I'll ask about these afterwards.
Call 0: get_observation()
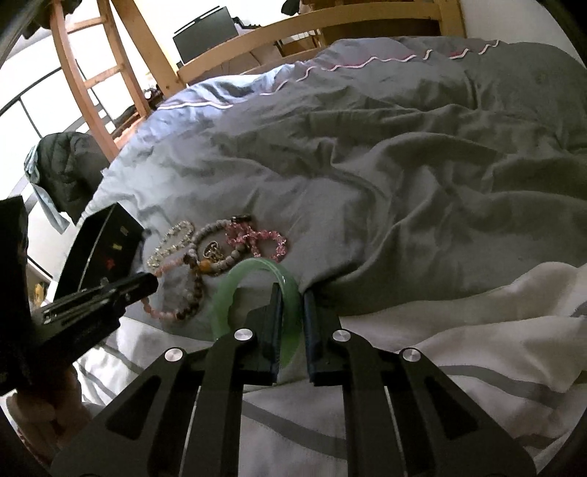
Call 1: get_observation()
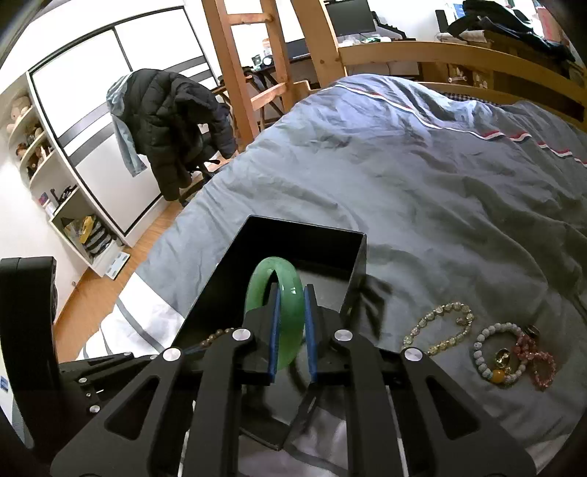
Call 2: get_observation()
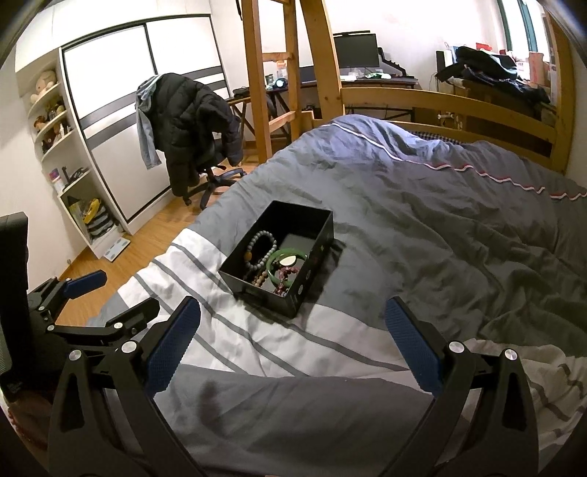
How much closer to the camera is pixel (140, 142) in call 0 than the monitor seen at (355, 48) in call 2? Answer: 919 mm
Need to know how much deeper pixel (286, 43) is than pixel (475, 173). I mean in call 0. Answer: 1058 mm
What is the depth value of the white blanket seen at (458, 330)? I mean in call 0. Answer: 94 mm
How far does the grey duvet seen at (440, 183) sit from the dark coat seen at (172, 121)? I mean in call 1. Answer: 1224 mm
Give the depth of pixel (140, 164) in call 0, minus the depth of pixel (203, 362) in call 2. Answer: 119 mm
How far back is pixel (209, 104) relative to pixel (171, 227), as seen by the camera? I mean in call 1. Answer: 642 mm
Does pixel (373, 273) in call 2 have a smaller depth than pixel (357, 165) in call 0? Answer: No
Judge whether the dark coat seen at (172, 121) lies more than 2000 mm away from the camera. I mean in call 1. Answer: No
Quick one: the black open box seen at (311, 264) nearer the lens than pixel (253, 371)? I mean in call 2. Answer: No
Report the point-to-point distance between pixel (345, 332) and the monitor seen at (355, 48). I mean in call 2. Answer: 2020 mm
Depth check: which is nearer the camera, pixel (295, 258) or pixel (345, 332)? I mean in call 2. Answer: Pixel (345, 332)
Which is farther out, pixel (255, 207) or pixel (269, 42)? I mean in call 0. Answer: Pixel (269, 42)
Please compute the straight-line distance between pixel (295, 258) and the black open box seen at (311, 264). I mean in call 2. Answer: 66 mm
